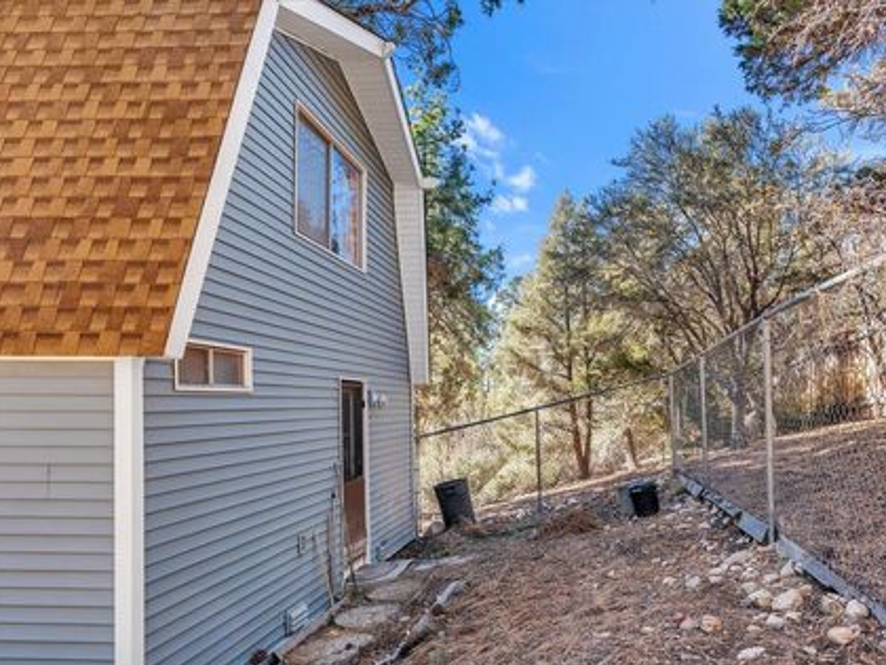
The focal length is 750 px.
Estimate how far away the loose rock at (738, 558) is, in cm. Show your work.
Edge pixels: (722, 562), (752, 554)
True size ≈ 18.2 cm
Size in the image = √((752 - 722)² + (562 - 554)²) = 31 px
Depth = focal length · true size / size in the image = 750 · 18.2 / 31 = 440.3 cm
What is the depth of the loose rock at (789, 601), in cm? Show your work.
Edge pixels: (771, 608), (803, 594)
True size ≈ 16.4 cm
Size in the image = √((803 - 771)² + (608 - 594)²) = 35 px
Depth = focal length · true size / size in the image = 750 · 16.4 / 35 = 351.4 cm
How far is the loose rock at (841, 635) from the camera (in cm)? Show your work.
Edge pixels: (826, 635), (860, 634)
True size ≈ 13.9 cm
Size in the image = √((860 - 826)² + (635 - 634)²) = 34 px
Depth = focal length · true size / size in the image = 750 · 13.9 / 34 = 306.6 cm
